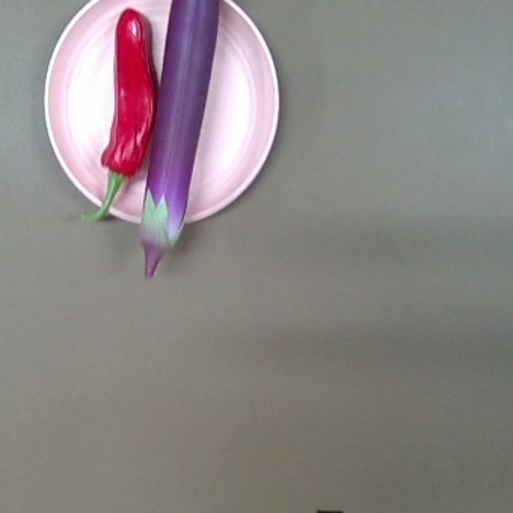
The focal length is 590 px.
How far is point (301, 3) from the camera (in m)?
0.494
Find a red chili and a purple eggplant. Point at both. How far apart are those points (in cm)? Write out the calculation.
Red chili: pixel (136, 85), depth ~ 47.4 cm
Purple eggplant: pixel (193, 17), depth ~ 44.3 cm
Difference across the image ~ 6.1 cm
Depth difference = 47.4 - 44.3 = 3.1 cm
Straight-line distance = sqrt(difference across the image**2 + depth difference**2) = sqrt(6.1**2 + 3.1**2) = 6.8 cm
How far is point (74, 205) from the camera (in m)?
0.543
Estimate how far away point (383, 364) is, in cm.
57.7
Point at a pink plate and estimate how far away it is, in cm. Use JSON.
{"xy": [240, 122], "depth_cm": 51.5}
